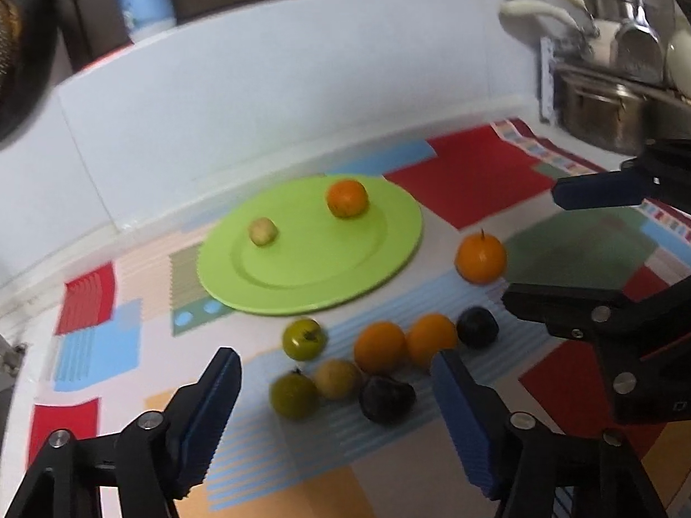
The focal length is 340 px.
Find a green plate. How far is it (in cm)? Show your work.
Pixel: (322, 260)
Edges: (198, 274), (421, 214)
Apparent span = √((421 - 198)² + (274 - 214)²) = 231 px
Physical span ≈ 21.3 cm
Distance = focal length · physical span / apparent span = 340 · 21.3 / 231 = 31.4 cm
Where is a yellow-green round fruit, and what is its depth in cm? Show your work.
Pixel: (338, 378)
Edges: (337, 358), (337, 400)
Apparent span = 400 - 358 = 42 px
Physical span ≈ 2.5 cm
Distance = focal length · physical span / apparent span = 340 · 2.5 / 42 = 20.2 cm
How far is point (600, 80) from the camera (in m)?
0.344
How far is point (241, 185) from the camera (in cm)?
39.4
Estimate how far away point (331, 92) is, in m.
0.386
